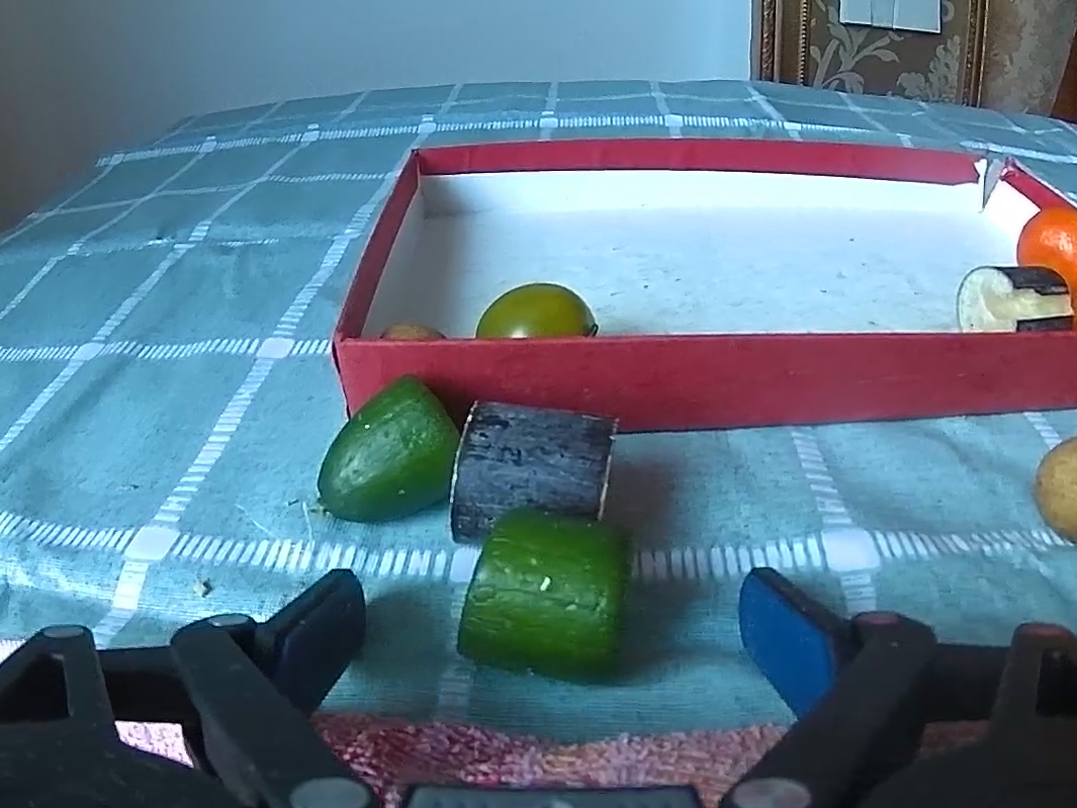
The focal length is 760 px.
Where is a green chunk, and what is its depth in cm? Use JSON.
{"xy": [385, 467], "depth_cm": 17.8}
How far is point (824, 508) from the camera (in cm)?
18.6
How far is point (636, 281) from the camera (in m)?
0.29
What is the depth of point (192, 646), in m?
0.09
